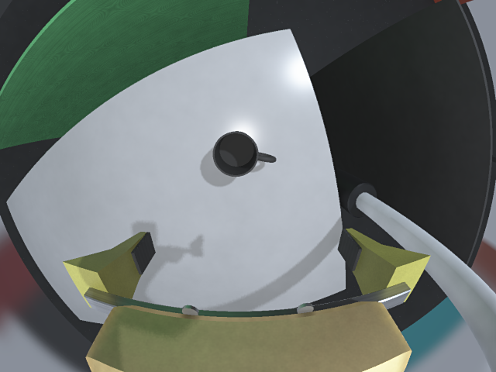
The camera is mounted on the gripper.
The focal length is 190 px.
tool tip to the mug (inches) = 11.8
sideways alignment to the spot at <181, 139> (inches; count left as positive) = 5.1
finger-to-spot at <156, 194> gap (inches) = 14.6
